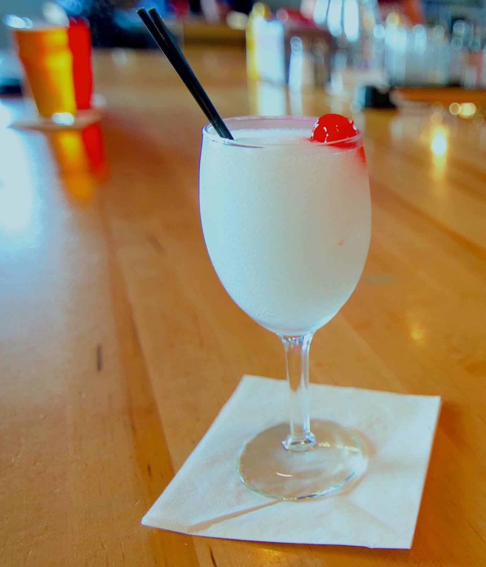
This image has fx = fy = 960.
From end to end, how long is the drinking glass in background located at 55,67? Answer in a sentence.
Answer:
Based on the photo, the length of the drinking glass in background located at 55,67 is estimated at 5.4 inches.
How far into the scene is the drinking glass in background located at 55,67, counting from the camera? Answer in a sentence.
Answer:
Looking through the camera, the drinking glass in background located at 55,67 is about 48.8 inches away.
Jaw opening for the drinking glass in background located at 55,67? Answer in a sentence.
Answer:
The drinking glass in background located at 55,67 is approximately 3.5 inches in width.
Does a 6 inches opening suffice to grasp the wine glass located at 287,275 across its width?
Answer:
Yes
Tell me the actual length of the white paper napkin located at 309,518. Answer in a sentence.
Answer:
Along its longest axis, the white paper napkin located at 309,518 measures 5.5 inches.
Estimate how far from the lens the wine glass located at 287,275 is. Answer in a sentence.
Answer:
The camera depth at the wine glass located at 287,275 is 17.6 inches.
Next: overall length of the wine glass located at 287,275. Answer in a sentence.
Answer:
Measured along its longest side, the wine glass located at 287,275 is about 7.1 inches.
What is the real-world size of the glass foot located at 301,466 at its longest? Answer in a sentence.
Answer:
The object referred to as the glass foot located at 301,466 is roughly 2.5 inches long.
